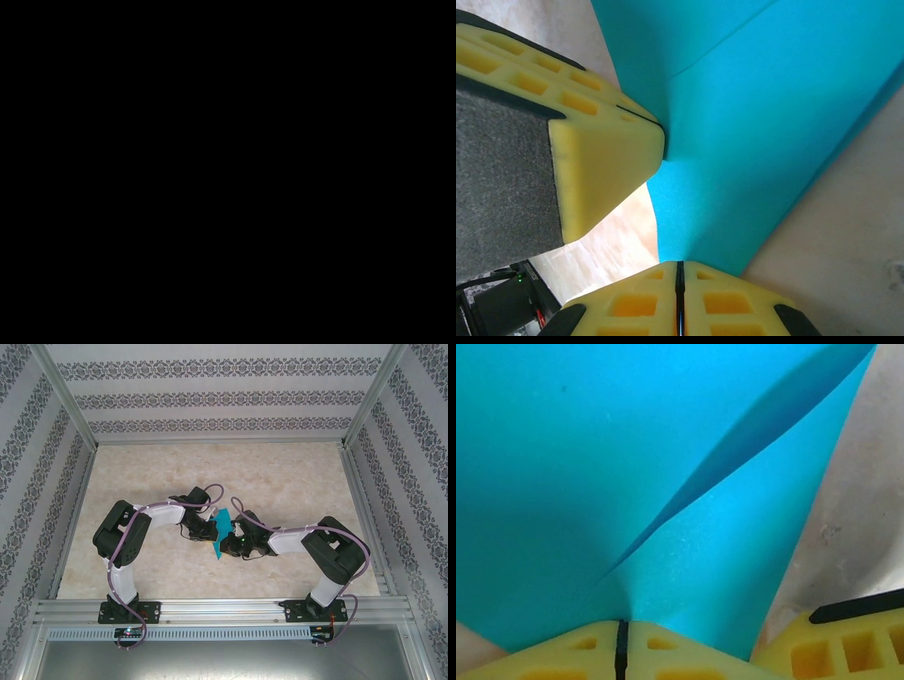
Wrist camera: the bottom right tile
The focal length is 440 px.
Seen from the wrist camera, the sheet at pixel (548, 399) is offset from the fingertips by 1.1 cm left.
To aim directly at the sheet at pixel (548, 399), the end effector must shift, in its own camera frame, up.
